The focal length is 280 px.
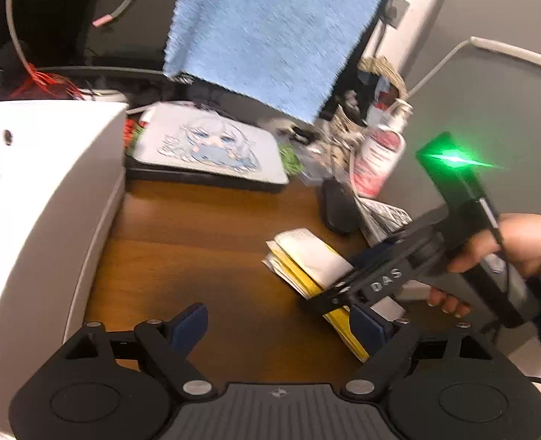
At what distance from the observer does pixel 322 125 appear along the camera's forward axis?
52.5 cm

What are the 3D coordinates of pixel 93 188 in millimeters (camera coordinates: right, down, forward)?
(-140, -28, 186)

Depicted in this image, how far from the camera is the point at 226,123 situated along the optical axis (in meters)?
0.450

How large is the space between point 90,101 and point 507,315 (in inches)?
18.28

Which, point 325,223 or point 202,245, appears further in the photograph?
point 325,223

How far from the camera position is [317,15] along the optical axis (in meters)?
0.367

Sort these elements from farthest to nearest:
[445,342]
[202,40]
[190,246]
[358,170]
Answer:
[358,170] → [202,40] → [190,246] → [445,342]

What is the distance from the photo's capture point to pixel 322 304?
0.721 ft

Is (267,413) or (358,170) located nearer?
(267,413)

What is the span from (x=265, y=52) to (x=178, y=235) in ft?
1.080

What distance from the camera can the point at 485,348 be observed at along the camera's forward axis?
6.3 cm

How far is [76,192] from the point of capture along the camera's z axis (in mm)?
151

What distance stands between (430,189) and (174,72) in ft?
1.544

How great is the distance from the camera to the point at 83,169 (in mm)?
157

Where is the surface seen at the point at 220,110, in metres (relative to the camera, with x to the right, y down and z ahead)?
(-0.103, -0.227, 0.532)

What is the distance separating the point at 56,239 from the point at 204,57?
1.245 ft

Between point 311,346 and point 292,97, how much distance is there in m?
0.412

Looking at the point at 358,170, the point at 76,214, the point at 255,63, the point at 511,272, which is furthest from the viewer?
the point at 358,170

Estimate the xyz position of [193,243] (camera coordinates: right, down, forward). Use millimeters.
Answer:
(-80, 24, 280)

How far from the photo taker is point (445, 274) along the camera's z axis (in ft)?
0.710

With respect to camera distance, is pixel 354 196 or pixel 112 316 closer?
pixel 112 316

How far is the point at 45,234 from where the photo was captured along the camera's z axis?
109mm

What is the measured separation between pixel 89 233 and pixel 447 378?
0.236 m
